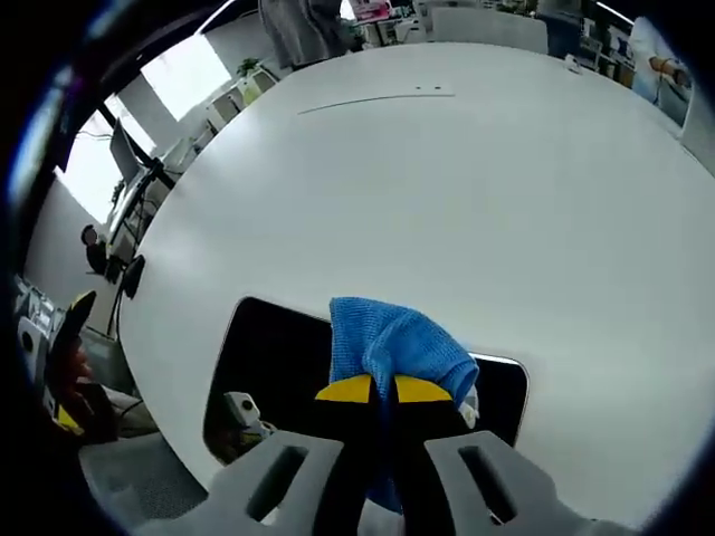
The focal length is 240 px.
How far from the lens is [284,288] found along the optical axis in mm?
185

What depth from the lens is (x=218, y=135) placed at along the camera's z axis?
1.853 ft

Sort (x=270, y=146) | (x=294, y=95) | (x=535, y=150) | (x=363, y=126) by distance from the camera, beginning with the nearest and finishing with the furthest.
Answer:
1. (x=535, y=150)
2. (x=363, y=126)
3. (x=270, y=146)
4. (x=294, y=95)

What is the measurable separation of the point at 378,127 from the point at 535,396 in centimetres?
31.6

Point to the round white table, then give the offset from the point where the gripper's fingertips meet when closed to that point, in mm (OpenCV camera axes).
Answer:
[469, 168], offset (81, -152, 61)

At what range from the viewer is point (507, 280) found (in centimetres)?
13.7

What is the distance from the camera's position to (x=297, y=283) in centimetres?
18.3

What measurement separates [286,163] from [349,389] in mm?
290

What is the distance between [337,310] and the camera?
127 mm

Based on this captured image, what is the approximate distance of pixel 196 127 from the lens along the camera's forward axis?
9.258ft

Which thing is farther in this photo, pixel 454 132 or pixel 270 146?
pixel 270 146

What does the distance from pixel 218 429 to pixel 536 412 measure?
24.4 cm

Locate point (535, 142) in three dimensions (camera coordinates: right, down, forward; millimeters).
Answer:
(186, -145, 184)

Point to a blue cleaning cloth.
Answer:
[393,340]

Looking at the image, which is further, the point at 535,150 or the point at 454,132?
the point at 454,132

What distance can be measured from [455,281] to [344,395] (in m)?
0.100

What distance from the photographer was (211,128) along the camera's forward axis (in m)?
3.052

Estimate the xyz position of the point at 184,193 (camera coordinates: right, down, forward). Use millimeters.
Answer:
(-439, -186, 408)

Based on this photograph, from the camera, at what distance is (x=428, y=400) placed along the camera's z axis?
83mm

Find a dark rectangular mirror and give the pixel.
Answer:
(275,363)
